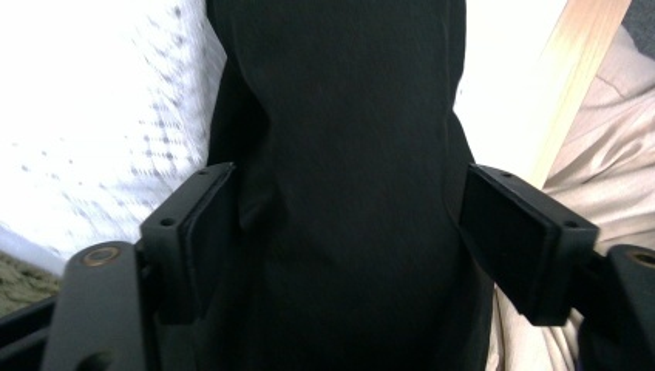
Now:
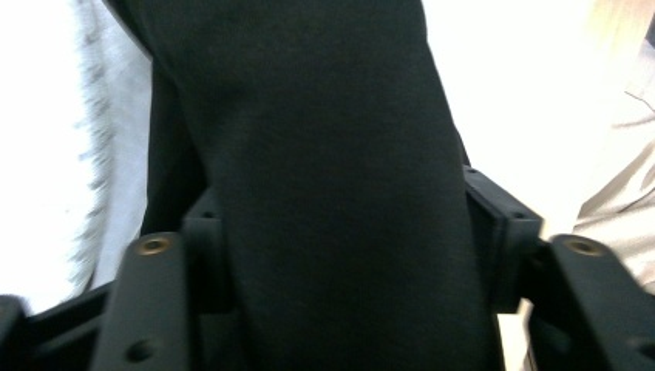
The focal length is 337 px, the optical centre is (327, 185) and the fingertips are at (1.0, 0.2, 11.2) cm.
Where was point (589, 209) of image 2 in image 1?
[558, 180]
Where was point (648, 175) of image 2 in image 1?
[609, 152]
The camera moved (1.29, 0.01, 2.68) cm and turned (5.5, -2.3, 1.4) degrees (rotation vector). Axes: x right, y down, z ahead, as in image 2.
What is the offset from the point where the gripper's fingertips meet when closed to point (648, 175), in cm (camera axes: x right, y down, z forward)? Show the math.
Same point in image 1: (609, 152)
Lens distortion: small, but the parallax is too slight for a reliable depth
Estimated depth ≈ 21.7 cm
Right of the camera ≈ 20.9 cm
Down from the camera ≈ -0.7 cm
From the fingertips = (right, down, depth) - fingertips = (20.9, -0.7, 21.7) - (1.0, 0.2, 11.2) = (19.9, -0.9, 10.5) cm
Between the fingers? no
